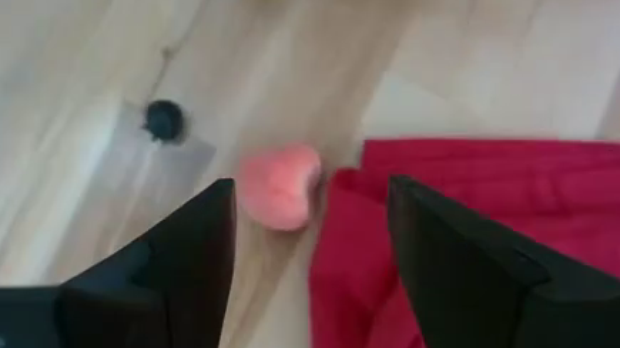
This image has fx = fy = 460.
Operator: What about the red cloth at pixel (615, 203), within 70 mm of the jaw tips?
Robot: No
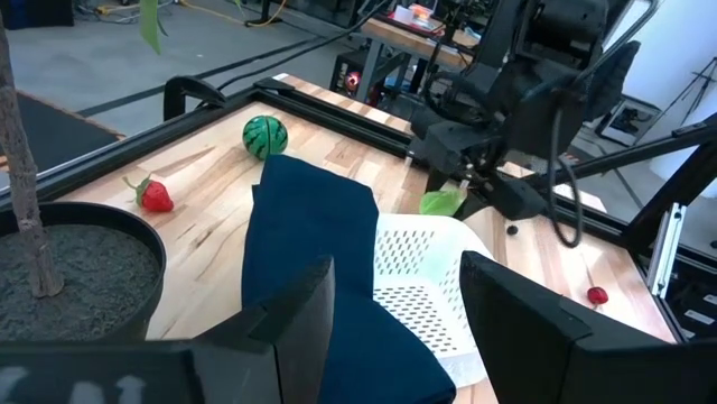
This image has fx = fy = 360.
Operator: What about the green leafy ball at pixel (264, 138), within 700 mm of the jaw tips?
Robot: Yes
